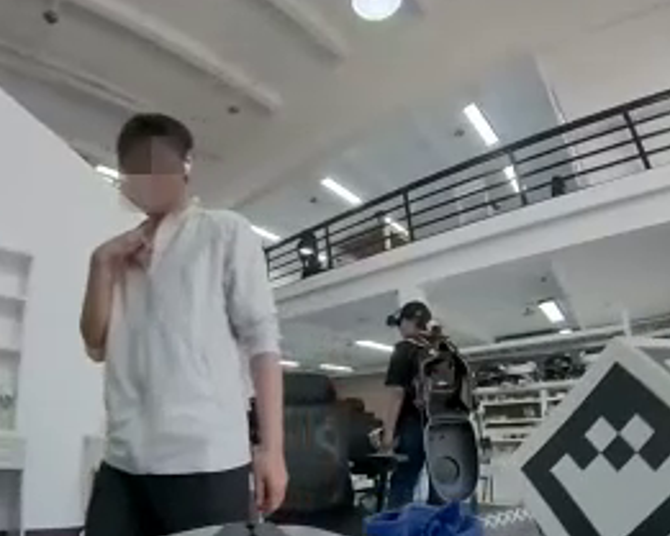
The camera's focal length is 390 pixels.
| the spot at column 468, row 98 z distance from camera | 543.3 centimeters |
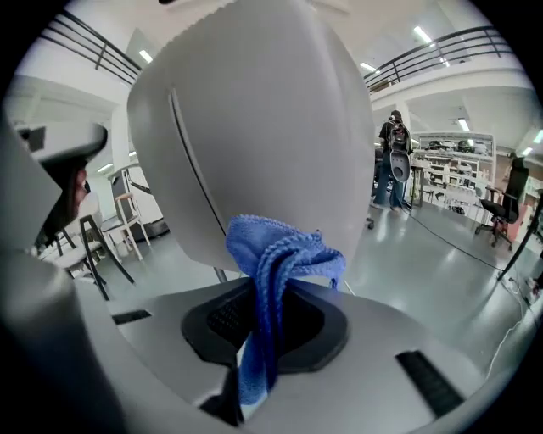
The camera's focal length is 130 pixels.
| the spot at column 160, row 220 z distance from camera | 148.0 centimeters |
